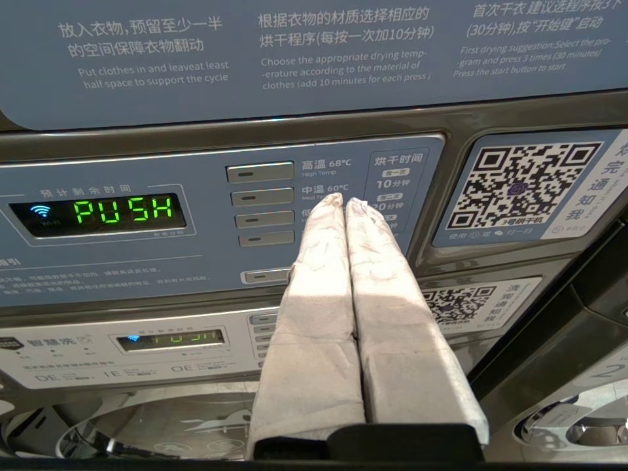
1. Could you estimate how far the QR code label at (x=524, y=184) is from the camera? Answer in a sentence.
Looking through the camera, the QR code label at (x=524, y=184) is about 224 millimeters away.
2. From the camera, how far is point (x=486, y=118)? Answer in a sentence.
Relative to the camera, point (x=486, y=118) sits at a depth of 181 millimeters.
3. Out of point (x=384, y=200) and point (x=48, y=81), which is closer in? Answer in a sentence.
Of point (x=384, y=200) and point (x=48, y=81), the one in front from the camera's view is point (x=48, y=81).
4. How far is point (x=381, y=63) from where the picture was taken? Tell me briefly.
The scene depth at point (x=381, y=63) is 154 millimeters.
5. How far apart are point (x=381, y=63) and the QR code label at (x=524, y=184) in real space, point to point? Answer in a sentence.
Measured in 3D, the distance from point (x=381, y=63) to the QR code label at (x=524, y=184) is 115 millimeters.
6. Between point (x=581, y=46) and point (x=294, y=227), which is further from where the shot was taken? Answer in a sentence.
Of point (x=294, y=227) and point (x=581, y=46), the one farther from the camera is point (x=294, y=227).
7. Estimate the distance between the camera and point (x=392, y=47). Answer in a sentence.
From where the picture was taken, point (x=392, y=47) is about 149 millimeters away.
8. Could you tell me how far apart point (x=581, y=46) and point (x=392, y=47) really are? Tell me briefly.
The Euclidean distance from point (x=581, y=46) to point (x=392, y=47) measures 73 millimeters.
